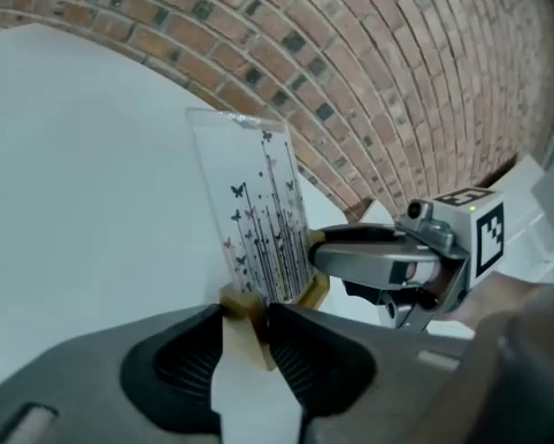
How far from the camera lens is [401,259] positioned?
12.2 cm

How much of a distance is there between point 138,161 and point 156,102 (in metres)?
0.16

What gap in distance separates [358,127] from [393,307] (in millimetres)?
489

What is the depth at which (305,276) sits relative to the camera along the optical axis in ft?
0.48

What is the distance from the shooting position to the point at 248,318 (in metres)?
0.09

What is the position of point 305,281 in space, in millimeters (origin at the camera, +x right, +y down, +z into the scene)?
(25, 50, 146)

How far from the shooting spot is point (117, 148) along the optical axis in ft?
0.44

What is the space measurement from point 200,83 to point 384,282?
0.49 metres

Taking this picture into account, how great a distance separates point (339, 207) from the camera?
2.473 ft

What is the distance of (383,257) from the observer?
0.12 meters

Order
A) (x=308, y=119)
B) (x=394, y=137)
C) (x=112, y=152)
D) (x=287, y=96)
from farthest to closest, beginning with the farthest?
1. (x=394, y=137)
2. (x=308, y=119)
3. (x=287, y=96)
4. (x=112, y=152)

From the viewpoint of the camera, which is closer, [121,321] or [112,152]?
[121,321]

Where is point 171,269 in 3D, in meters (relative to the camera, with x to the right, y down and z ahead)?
(-0.089, 0.042, 0.129)

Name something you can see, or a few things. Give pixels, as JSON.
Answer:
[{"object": "panel", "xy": [258, 207]}]

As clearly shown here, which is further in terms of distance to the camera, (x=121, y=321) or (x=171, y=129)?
(x=171, y=129)

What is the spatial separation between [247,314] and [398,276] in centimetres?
11.9

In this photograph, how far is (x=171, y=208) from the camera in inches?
6.26

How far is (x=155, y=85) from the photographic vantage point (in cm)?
23.9
